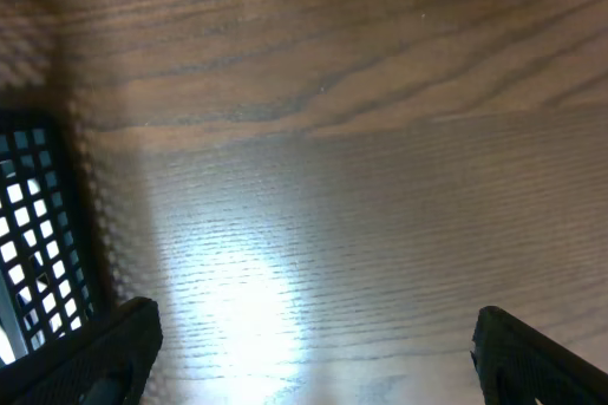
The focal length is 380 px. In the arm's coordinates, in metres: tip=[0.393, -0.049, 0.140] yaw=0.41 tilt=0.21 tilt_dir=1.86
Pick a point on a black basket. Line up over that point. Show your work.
Black basket: at (4, 154)
Spot straight below the gripper: (309, 193)
Offset right in the picture: about -0.146 m
Offset up in the picture: about 0.031 m
Picture right, in the arm's axes = (cos(yaw), sin(yaw)) = (cos(0.41), sin(0.41)) = (0.917, 0.399)
Picture up, in the arm's axes = (-sin(yaw), cos(yaw)) = (-0.399, 0.917)
Move = offset right * picture right + offset up * picture up = -0.146 * (0.917, 0.399) + 0.031 * (-0.399, 0.917) = (-0.146, -0.030) m
Goal = tip + move = (0.393, -0.049) + (-0.146, -0.030) = (0.247, -0.079) m
Length of the move = sqrt((-0.146)^2 + (-0.030)^2) = 0.149 m
Lined up to begin with (within 0.02 m)? 0.149 >= 0.02, so no
